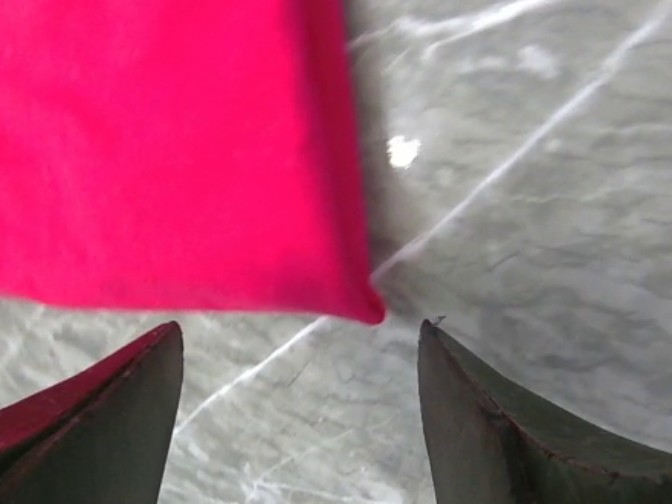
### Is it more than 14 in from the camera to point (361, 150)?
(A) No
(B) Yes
A

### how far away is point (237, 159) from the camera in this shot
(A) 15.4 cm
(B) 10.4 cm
A

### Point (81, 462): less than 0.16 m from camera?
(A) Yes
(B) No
A

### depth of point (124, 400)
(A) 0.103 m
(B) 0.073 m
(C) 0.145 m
A

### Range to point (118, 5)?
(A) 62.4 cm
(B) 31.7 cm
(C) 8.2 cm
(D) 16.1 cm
D

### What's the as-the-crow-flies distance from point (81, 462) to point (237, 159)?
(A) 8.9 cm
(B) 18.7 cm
A

